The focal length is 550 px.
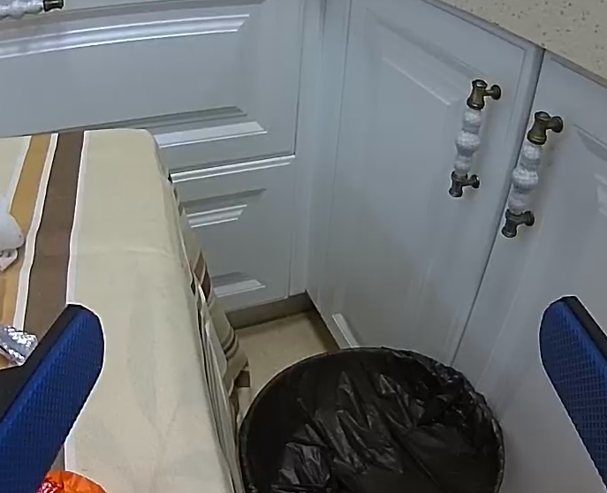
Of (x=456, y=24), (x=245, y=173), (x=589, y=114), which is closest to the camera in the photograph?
(x=589, y=114)

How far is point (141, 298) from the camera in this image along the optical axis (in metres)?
0.36

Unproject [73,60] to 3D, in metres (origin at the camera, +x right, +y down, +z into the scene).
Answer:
(-0.298, -0.229, 0.622)

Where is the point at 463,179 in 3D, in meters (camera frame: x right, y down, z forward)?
(0.149, -0.060, 0.489)

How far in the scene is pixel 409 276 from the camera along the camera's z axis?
67.6cm

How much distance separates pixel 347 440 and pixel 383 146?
0.36 metres

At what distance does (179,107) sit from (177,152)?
0.237ft

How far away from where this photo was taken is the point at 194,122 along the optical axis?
2.464 feet

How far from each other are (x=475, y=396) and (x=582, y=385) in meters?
0.52

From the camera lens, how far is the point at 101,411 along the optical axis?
0.932ft

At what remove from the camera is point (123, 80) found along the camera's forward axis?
669 mm

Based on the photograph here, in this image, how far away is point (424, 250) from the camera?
628 mm

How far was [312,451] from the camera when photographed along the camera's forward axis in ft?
1.94

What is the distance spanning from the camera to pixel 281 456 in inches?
23.00

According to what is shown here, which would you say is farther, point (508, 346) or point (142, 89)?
point (142, 89)

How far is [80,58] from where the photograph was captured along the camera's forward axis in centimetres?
62.5

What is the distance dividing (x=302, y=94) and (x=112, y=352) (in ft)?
1.86

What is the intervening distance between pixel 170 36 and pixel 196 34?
35mm

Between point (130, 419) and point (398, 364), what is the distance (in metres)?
0.40

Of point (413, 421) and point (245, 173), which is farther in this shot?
point (245, 173)

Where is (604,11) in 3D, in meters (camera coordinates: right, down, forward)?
(0.198, -0.147, 0.290)

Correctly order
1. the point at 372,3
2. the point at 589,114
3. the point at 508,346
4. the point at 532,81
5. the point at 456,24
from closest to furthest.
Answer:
the point at 589,114 < the point at 532,81 < the point at 456,24 < the point at 508,346 < the point at 372,3
